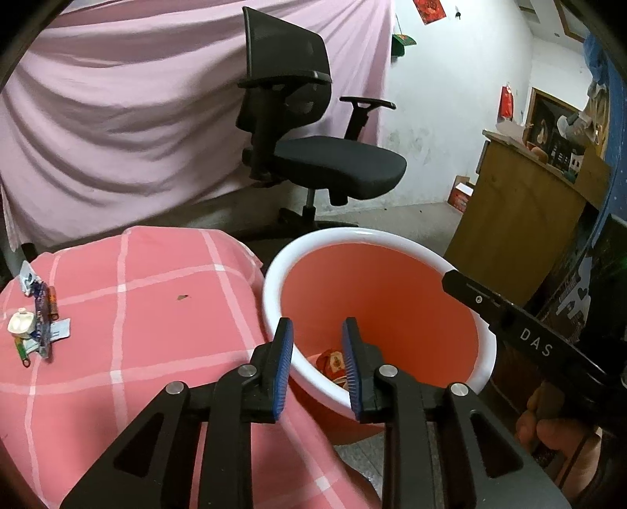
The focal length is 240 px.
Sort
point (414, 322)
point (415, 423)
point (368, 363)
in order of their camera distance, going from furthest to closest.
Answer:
point (414, 322)
point (368, 363)
point (415, 423)

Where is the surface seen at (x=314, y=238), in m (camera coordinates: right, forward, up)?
(0.000, 0.316, 0.034)

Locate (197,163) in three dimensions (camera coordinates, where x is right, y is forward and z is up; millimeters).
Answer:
(-450, 790, 388)

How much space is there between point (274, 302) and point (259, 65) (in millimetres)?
648

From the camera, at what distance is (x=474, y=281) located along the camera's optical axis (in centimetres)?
14.4

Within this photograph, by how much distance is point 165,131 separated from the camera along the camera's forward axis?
0.639 m

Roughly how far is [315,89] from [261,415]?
1.003 meters

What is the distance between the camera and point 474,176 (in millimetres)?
2033

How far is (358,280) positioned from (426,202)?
1816 millimetres

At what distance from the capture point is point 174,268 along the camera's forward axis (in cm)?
21.0

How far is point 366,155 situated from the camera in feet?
2.181

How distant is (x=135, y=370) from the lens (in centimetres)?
11.9

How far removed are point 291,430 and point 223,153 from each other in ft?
3.092

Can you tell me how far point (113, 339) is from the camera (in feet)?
0.434

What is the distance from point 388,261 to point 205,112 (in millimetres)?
815

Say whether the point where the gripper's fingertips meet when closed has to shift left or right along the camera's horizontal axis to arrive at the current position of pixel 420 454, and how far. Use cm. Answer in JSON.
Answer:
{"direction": "right", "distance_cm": 2.6}

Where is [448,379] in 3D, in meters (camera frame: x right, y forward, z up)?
(0.163, 0.236, -0.141)

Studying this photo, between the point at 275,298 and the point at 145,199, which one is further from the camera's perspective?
the point at 145,199

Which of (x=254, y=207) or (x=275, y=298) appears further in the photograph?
(x=254, y=207)

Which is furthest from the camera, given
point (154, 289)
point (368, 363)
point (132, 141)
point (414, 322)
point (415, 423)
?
point (132, 141)

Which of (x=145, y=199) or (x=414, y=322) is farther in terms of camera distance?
(x=145, y=199)

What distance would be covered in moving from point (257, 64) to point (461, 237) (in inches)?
34.50

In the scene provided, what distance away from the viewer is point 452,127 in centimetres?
142.4

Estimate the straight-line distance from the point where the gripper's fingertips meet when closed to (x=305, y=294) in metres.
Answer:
0.186

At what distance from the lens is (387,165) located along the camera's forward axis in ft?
2.132

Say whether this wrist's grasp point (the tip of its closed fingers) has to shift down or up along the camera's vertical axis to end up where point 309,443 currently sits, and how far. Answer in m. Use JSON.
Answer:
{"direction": "down", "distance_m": 0.080}

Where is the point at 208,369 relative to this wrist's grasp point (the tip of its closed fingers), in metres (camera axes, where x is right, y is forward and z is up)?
(-0.070, 0.008, -0.035)
